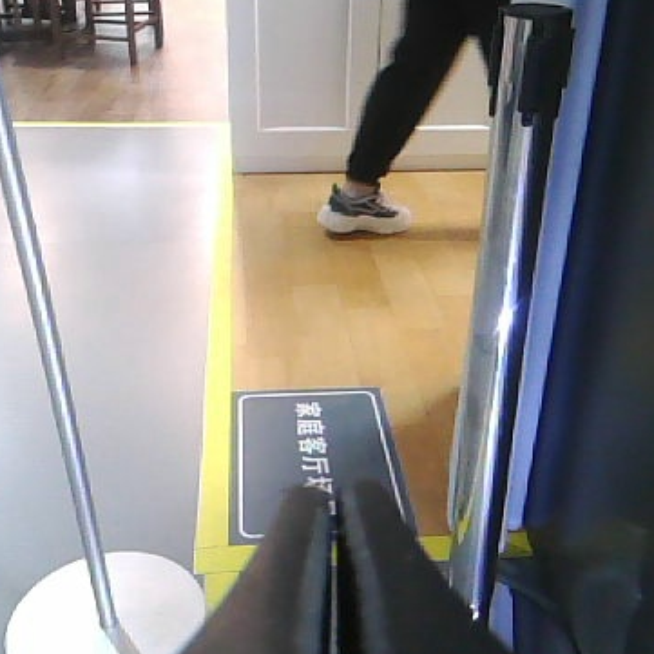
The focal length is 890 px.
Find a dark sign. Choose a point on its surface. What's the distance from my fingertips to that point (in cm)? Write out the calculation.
Where the fingertips would meet: pixel (331, 542), depth ≈ 12.0 cm
Dark sign: pixel (325, 439), depth ≈ 166.9 cm
Ahead = object depth - fingertip depth = 166.9 - 12.0 = 154.9 cm
Right of the fingertips ≈ -0.8 cm
Down from the fingertips ≈ 19.4 cm
Distance = √(ahead² + right² + down²) = √(154.9² + (-0.8)² + 19.4²) = 156.1 cm
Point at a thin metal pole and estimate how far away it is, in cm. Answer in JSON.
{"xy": [35, 283], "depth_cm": 95.5}
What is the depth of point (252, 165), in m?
2.967
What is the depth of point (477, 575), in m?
1.095
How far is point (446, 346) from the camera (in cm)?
197.2
